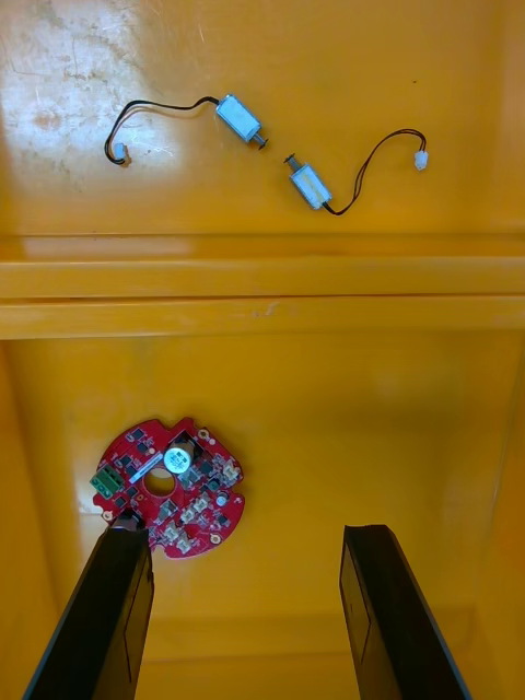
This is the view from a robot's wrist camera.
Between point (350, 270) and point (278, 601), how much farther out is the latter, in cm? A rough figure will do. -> approx. 13 centimeters
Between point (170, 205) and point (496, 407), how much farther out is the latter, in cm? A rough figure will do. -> approx. 4 centimeters
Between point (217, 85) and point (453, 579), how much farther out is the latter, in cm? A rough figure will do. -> approx. 10 centimeters
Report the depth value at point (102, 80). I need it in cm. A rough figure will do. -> approx. 20 centimeters
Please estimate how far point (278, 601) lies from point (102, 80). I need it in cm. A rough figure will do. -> approx. 34 centimeters
